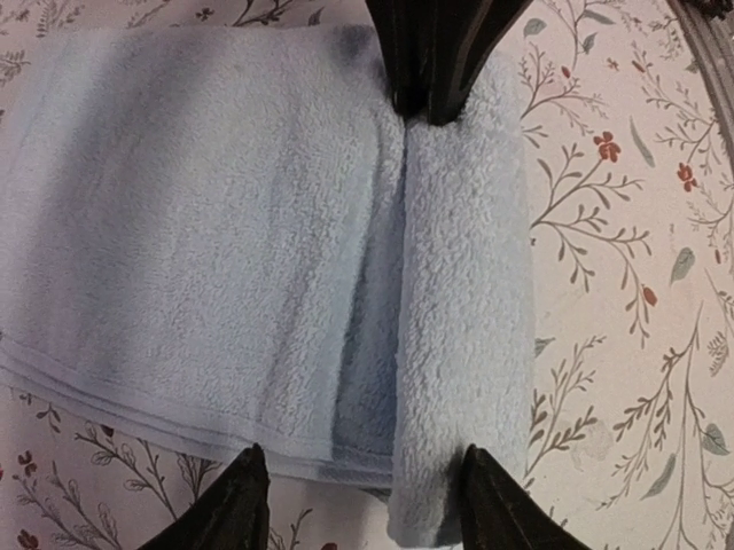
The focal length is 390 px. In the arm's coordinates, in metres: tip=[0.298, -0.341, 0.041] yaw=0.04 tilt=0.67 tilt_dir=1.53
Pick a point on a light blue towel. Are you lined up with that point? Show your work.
Light blue towel: pixel (246, 258)
Where the gripper would land if lowered vertically: (360, 446)
Gap right in the picture: about -0.039 m
Gap up in the picture: about 0.063 m
Picture right, in the arm's axes = (cos(yaw), sin(yaw)) = (cos(0.04), sin(0.04)) = (0.999, 0.040)
Picture up, in the arm's axes = (-sin(yaw), cos(yaw)) = (-0.040, 0.999)
Move = gap right * picture right + gap up * picture up = -0.039 * (0.999, 0.040) + 0.063 * (-0.040, 0.999) = (-0.041, 0.061) m
Target = tip + move = (0.298, -0.341) + (-0.041, 0.061) = (0.257, -0.280) m
Length of the move = sqrt((-0.041)^2 + 0.061^2) = 0.073 m
Lined up (within 0.02 m)? 0.073 >= 0.02, so no
